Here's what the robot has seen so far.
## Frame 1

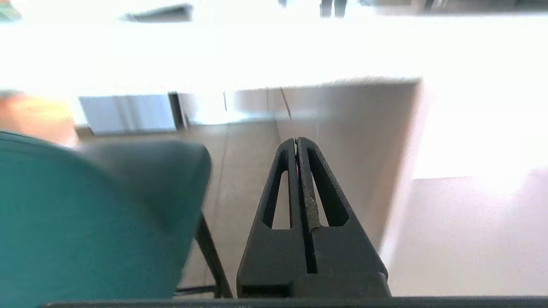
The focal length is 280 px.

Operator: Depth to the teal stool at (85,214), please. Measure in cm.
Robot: 19.8 cm.
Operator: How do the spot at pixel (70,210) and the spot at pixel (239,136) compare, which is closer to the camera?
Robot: The spot at pixel (70,210).
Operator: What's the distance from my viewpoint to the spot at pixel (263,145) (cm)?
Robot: 185.5 cm.
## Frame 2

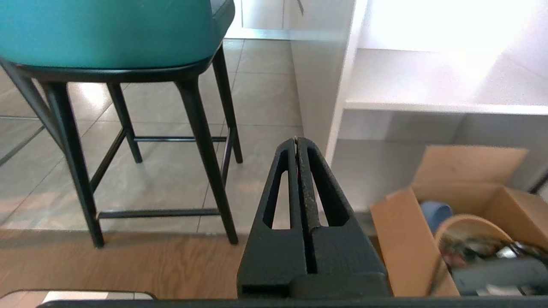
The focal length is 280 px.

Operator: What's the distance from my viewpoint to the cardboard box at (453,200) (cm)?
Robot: 77.0 cm.
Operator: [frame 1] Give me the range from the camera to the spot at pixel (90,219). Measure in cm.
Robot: 20.3 cm.
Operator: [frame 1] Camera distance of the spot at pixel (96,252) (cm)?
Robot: 22.1 cm.
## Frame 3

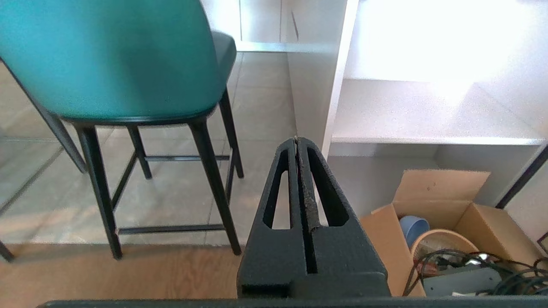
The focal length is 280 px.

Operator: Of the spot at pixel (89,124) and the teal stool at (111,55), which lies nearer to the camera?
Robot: The teal stool at (111,55).
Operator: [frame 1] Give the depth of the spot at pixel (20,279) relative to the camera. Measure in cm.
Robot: 19.4 cm.
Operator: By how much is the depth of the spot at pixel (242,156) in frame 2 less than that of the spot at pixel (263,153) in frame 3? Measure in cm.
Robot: 25.5 cm.
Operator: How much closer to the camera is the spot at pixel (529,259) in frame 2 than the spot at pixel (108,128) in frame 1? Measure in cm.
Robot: 151.3 cm.
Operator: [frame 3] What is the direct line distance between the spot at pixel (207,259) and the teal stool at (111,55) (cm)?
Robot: 69.3 cm.
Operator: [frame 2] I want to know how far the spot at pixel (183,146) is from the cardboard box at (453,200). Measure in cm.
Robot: 100.9 cm.
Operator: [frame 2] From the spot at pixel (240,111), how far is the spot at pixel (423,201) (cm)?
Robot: 95.8 cm.
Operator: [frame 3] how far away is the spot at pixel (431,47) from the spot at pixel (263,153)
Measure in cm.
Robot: 80.9 cm.
